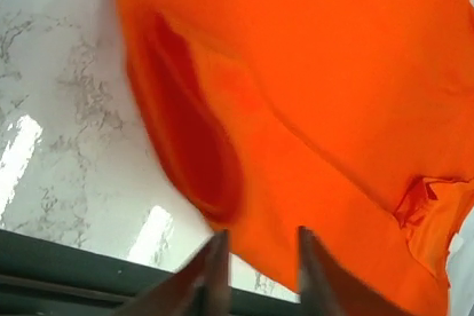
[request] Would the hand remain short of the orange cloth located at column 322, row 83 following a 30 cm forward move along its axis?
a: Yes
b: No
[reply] b
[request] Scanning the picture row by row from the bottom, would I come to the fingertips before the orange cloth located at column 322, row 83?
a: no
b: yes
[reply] b
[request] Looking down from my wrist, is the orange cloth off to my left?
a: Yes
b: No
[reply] b
